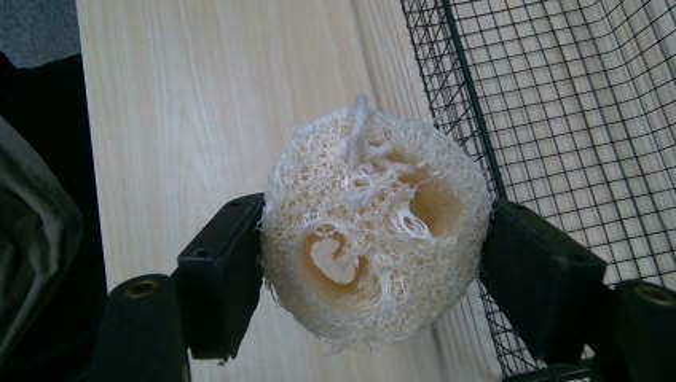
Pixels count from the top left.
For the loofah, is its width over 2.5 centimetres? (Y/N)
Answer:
Y
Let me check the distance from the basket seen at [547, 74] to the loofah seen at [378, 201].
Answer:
roughly 24.5 centimetres
